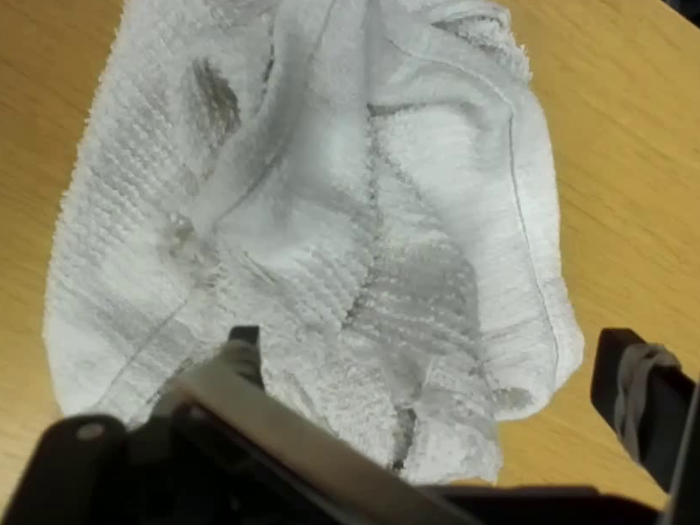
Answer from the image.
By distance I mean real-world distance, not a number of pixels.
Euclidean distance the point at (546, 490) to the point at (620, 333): 0.072 m
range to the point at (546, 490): 0.098 m
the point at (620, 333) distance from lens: 0.158 m
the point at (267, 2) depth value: 0.215 m
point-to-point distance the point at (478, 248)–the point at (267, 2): 0.116 m
